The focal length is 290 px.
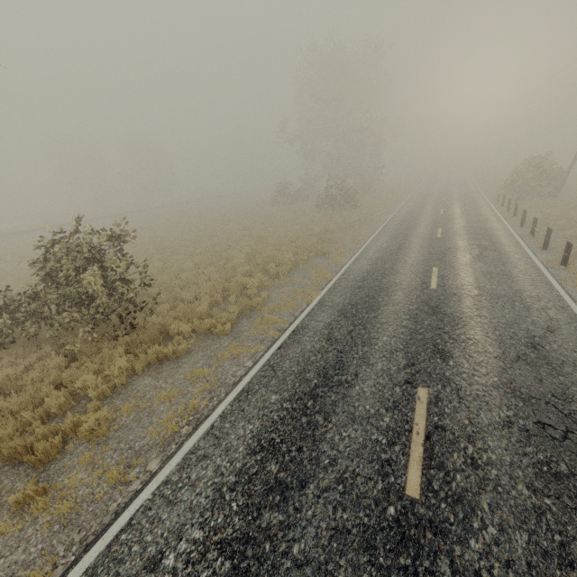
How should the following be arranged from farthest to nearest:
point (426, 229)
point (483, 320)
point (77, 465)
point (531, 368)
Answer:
point (426, 229) → point (483, 320) → point (531, 368) → point (77, 465)

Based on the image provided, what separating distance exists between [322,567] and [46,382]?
7.75m

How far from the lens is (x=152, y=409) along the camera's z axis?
6230 millimetres

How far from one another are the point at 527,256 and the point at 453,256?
114 inches

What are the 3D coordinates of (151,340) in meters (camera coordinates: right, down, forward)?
(-4.16, 1.57, 8.73)

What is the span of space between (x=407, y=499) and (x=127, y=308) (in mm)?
8199

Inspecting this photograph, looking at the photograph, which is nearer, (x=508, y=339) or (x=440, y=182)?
(x=508, y=339)

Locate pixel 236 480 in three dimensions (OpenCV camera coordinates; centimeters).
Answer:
(-79, 293, 441)

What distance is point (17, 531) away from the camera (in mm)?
4219

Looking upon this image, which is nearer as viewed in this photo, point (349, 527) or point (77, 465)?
point (349, 527)

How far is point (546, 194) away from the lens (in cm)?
2550

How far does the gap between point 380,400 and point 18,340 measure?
11.2 metres

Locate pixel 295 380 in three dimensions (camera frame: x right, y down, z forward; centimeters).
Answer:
(15, 203, 634)

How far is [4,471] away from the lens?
17.0ft

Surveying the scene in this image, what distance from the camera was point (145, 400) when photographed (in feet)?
21.4

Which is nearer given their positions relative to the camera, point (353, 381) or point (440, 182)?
point (353, 381)

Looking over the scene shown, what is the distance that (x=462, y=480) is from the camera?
4062mm

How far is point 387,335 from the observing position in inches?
297

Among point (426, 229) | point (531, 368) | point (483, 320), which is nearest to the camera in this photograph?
point (531, 368)

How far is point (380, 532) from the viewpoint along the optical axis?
3576 mm

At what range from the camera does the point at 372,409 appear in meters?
5.35

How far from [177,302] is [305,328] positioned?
5.51m
